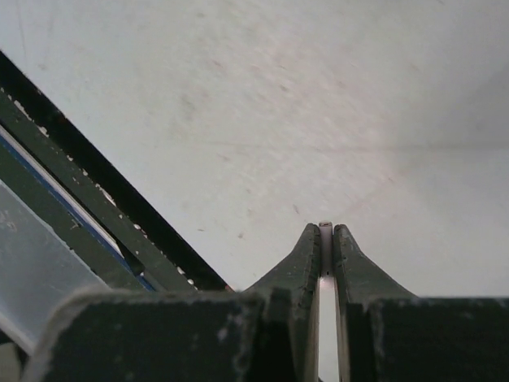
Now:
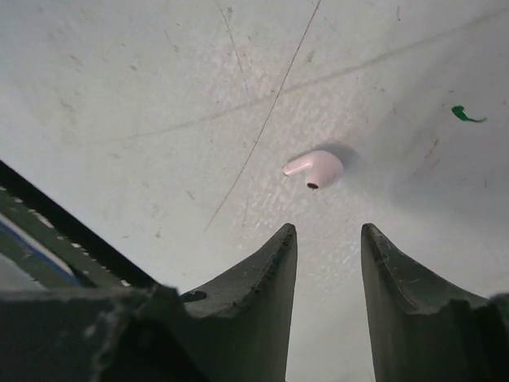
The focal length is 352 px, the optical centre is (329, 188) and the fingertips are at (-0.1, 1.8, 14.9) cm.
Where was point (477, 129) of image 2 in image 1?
out of view
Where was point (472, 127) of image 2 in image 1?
out of view
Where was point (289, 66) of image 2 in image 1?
[453, 127]
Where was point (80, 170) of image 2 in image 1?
[175, 162]
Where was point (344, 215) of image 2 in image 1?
[451, 257]
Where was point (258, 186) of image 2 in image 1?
[376, 217]
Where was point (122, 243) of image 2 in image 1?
[193, 235]
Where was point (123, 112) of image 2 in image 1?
[252, 123]
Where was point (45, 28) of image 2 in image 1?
[197, 32]
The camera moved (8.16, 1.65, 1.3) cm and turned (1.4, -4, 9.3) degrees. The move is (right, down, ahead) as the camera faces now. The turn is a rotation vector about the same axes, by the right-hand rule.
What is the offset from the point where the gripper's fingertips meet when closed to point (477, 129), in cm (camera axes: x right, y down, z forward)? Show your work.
In image 1: out of view, so can't triangulate
Depth by eye ≈ 13.0 cm
Right of the camera = (x - centre x) · depth / focal length = (477 - 329) · 13.0 / 352 = 5.5 cm
Down from the camera = (y - centre y) · depth / focal length = (129 - 188) · 13.0 / 352 = -2.2 cm
From the fingertips = (right, down, depth) - fingertips = (5.5, -2.2, 13.0) - (-0.1, 1.8, 14.9) = (5.6, -4.0, -1.9) cm
Between the fingers? no
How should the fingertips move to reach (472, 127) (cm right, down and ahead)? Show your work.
In image 1: out of view, so can't triangulate
Depth by eye ≈ 13.0 cm
Right of the camera = (x - centre x) · depth / focal length = (472 - 329) · 13.0 / 352 = 5.3 cm
Down from the camera = (y - centre y) · depth / focal length = (127 - 188) · 13.0 / 352 = -2.3 cm
From the fingertips = (right, down, depth) - fingertips = (5.3, -2.3, 13.0) - (-0.1, 1.8, 14.9) = (5.4, -4.1, -1.9) cm
Between the fingers? no
